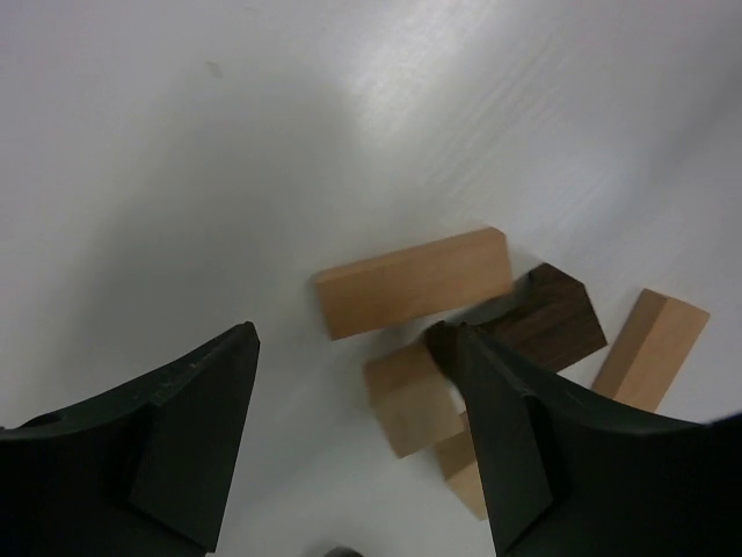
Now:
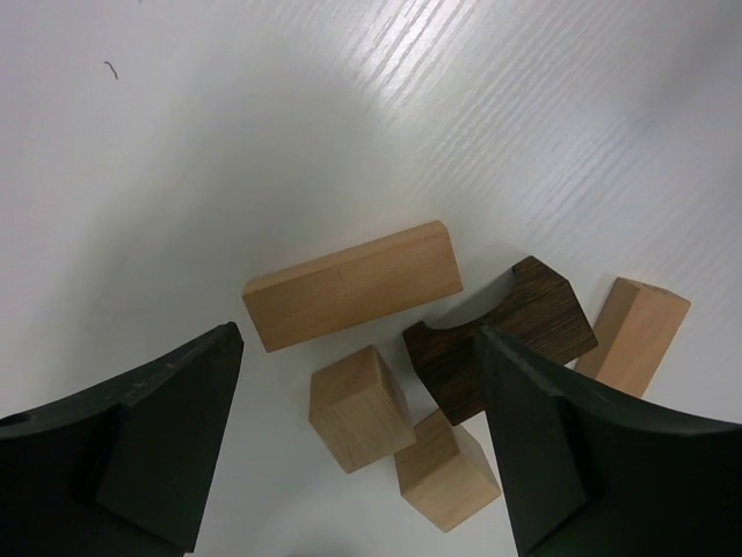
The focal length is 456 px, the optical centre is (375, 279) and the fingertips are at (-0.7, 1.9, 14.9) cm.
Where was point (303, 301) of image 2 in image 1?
[373, 292]
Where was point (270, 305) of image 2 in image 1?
[342, 295]
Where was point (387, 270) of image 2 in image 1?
[451, 268]
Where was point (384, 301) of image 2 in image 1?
[445, 296]
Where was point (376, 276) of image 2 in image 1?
[441, 272]
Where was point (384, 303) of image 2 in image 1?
[445, 298]
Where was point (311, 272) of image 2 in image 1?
[385, 264]
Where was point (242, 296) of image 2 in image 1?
[313, 285]
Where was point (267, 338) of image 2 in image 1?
[334, 326]
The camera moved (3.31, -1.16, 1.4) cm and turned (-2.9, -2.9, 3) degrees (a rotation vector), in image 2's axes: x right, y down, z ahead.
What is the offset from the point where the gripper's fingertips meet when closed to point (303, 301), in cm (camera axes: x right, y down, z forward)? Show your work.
In image 1: (373, 292)
Lens distortion: small
Corrected for the turn = (373, 292) rotated by (2.9, 2.9, -3) degrees = (396, 268)
Parallax in x = 396 − 303 = 93 px
Pixels from centre = 396 − 375 = 21 px
Depth = (focal length × move right − pixels from centre × move ahead) ÷ parallax = (456 × 3.31 − 21 × 1.4) ÷ 93 = (1509.36 − 29.4) ÷ 93 = 1479.96 ÷ 93 = 15.9 cm
Right of the camera = (x − centre x) × depth ÷ focal length = (303 − 375) × 15.9 ÷ 456 = -2.5 cm
Down from the camera = (y − centre y) × depth ÷ focal length = (301 − 279) × 15.9 ÷ 456 = 0.8 cm
Offset = (right, down, depth) − fingertips = (-2.5, 0.8, 15.9) − (-0.7, 1.9, 14.9) = (-1.8, -1.1, 1.0) cm
Between the fingers? maybe
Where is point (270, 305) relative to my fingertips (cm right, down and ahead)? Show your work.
In image 1: (342, 295)
Lens distortion: small
Corrected for the turn = (342, 295) rotated by (2.9, 2.9, -3) degrees = (365, 273)
Parallax in x = 365 − 270 = 95 px
Pixels from centre = 365 − 375 = -10 px
Depth = (focal length × move right − pixels from centre × move ahead) ÷ parallax = (456 × 3.31 − (-10) × 1.4) ÷ 95 = (1509.36 − (-14)) ÷ 95 = 1523.36 ÷ 95 = 16.0 cm
Right of the camera = (x − centre x) × depth ÷ focal length = (270 − 375) × 16.0 ÷ 456 = -3.7 cm
Down from the camera = (y − centre y) × depth ÷ focal length = (305 − 279) × 16.0 ÷ 456 = 0.9 cm
Offset = (right, down, depth) − fingertips = (-3.7, 0.9, 16.0) − (-0.7, 1.9, 14.9) = (-3.0, -1.0, 1.1) cm
Between the fingers? maybe
